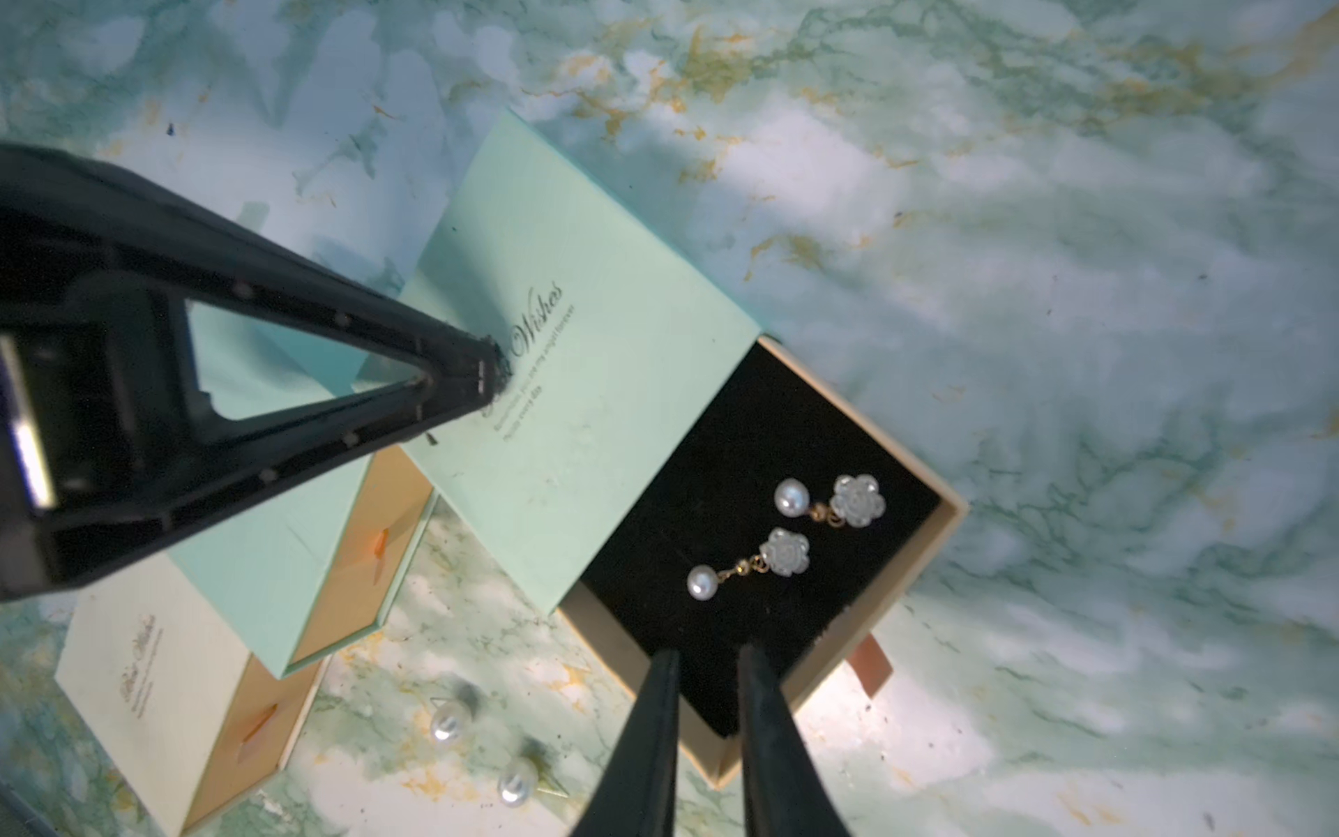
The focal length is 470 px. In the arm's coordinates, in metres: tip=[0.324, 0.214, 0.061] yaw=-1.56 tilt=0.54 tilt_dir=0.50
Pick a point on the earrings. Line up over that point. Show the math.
Earrings: at (787, 553)
Spot straight below the gripper: (728, 615)
Error right in the image ≈ 0.015 m
Error up in the image ≈ 0.019 m
Image right, in the arm's axes = (cos(yaw), sin(yaw)) = (cos(-1.56), sin(-1.56)) = (0.011, -1.000)
Image up, in the arm's axes = (-sin(yaw), cos(yaw)) = (1.000, 0.011)
Move = error right × image right + error up × image up = 0.015 × (0.011, -1.000) + 0.019 × (1.000, 0.011) = (0.019, -0.015) m
New position = tip + move = (0.324, 0.214) + (0.019, -0.015) = (0.343, 0.199) m
Distance to move = √(0.019² + (-0.015)²) = 0.024 m
Lined up already (within 0.02 m)? 0.024 ≥ 0.02, so no
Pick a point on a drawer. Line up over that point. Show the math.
Drawer: at (913, 551)
Spot straight below the gripper: (728, 615)
Error right in the image ≈ 0.043 m
Error up in the image ≈ 0.022 m
Image right, in the arm's axes = (cos(yaw), sin(yaw)) = (cos(-1.56), sin(-1.56)) = (0.011, -1.000)
Image up, in the arm's axes = (-sin(yaw), cos(yaw)) = (1.000, 0.011)
Move = error right × image right + error up × image up = 0.043 × (0.011, -1.000) + 0.022 × (1.000, 0.011) = (0.022, -0.043) m
New position = tip + move = (0.324, 0.214) + (0.022, -0.043) = (0.346, 0.171) m
Distance to move = √(0.022² + (-0.043)²) = 0.048 m
Lined up already (within 0.02 m)? 0.048 ≥ 0.02, so no
